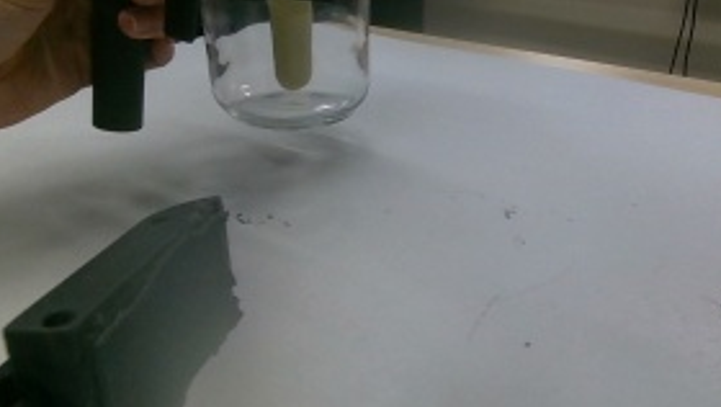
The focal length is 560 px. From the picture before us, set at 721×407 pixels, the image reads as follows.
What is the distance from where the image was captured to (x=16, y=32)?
24.2 centimetres

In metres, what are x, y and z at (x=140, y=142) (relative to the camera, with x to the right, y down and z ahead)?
(-0.142, -0.040, 0.385)

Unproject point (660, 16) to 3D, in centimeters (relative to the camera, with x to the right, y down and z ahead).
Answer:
(75.4, -47.0, 130.6)

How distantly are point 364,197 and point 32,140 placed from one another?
0.824ft

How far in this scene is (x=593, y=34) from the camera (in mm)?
1435

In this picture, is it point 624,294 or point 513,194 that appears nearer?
point 624,294

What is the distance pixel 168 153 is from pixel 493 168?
0.201 m

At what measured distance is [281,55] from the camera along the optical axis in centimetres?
28.5

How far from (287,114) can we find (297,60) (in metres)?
0.031

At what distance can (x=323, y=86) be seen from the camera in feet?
0.971

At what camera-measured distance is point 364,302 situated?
8.73 inches

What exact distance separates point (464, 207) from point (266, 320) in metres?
0.111

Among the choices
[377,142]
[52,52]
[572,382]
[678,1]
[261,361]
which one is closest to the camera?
[572,382]

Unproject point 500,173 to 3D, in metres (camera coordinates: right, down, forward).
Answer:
(0.078, -0.016, 0.301)

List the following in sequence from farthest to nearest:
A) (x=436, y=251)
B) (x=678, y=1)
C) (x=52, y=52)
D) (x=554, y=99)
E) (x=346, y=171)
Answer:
(x=678, y=1) → (x=554, y=99) → (x=346, y=171) → (x=52, y=52) → (x=436, y=251)

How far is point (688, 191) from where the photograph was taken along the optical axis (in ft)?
0.866

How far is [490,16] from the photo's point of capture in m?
1.607

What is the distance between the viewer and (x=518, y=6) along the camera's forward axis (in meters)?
1.535

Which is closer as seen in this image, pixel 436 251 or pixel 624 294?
pixel 624 294

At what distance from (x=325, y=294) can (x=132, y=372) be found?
0.161 meters

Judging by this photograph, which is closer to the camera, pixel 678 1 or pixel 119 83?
pixel 119 83

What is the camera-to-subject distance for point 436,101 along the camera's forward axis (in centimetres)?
40.1

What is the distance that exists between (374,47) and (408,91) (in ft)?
0.435
